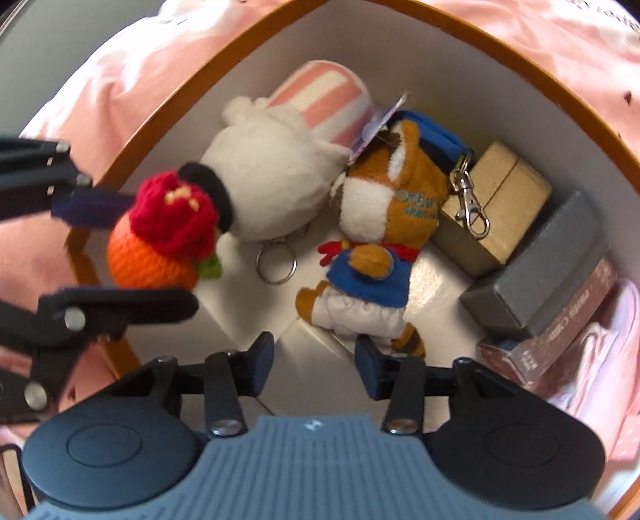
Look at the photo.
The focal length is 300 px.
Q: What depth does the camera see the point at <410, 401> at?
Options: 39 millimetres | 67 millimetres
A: 67 millimetres
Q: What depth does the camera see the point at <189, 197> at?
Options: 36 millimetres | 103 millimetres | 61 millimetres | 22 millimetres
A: 103 millimetres
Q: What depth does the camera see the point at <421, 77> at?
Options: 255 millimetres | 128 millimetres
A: 128 millimetres
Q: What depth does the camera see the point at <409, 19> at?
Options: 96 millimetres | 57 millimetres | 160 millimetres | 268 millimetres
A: 96 millimetres
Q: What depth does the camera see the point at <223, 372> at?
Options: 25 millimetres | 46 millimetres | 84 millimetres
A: 84 millimetres
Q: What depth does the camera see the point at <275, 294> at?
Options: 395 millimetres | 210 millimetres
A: 210 millimetres
